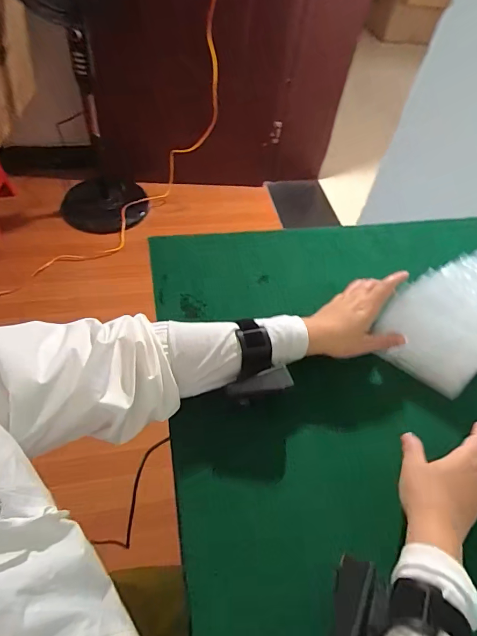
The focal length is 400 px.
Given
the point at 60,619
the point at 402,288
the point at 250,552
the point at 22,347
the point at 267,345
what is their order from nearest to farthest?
the point at 60,619 → the point at 22,347 → the point at 250,552 → the point at 267,345 → the point at 402,288

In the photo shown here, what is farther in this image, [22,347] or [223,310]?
[223,310]

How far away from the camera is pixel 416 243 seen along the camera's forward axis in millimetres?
642

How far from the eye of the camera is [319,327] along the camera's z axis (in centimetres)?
48.1

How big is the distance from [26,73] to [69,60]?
19.2 cm

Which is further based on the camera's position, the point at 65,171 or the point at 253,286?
the point at 65,171

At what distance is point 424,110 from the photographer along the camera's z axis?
0.881 metres

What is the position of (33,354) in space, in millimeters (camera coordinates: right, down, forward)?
(-176, 31, 343)

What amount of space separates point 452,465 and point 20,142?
1.892 m

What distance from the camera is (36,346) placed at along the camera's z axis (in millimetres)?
353

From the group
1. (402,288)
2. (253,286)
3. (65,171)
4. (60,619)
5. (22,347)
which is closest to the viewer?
(60,619)

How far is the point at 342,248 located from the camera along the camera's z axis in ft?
2.025

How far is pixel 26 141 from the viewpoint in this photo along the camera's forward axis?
1.656 m

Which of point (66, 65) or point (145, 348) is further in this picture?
point (66, 65)

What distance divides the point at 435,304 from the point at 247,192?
151.8 centimetres

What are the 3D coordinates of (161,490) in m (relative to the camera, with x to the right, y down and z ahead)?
(-0.111, 0.249, 0.581)

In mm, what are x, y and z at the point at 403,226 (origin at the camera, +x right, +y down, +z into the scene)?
(273, -150, 664)

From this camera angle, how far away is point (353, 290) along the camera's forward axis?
1.662 ft

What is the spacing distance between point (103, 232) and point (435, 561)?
5.124ft

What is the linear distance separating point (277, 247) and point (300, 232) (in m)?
0.054

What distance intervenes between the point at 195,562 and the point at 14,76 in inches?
65.21

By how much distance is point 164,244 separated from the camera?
23.87 inches

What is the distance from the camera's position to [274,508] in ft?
1.303
